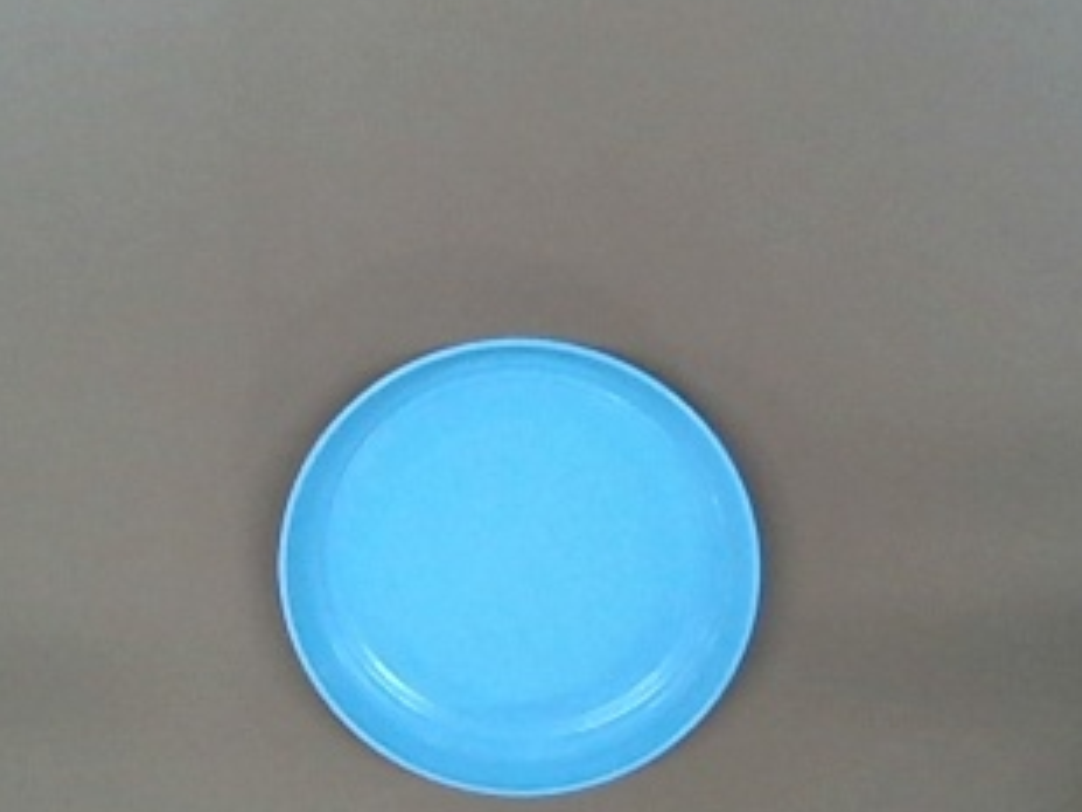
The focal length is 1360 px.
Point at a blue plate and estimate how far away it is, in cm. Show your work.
Position in the image: (516, 537)
Edges: (281, 568), (758, 568)
Span in pixels = 758 − 281 = 477 px
Real span ≈ 20.1 cm
Depth = focal length × real span / span in pixels = 1360 × 20.1 / 477 = 57.3 cm
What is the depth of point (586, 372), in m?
0.559
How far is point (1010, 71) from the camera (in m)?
0.530
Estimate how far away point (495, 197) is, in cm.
54.9
